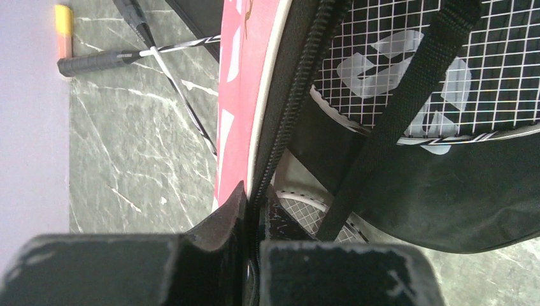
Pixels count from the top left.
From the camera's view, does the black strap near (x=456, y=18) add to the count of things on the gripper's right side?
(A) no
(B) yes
B

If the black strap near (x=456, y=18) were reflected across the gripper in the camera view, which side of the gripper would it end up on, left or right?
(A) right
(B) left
B

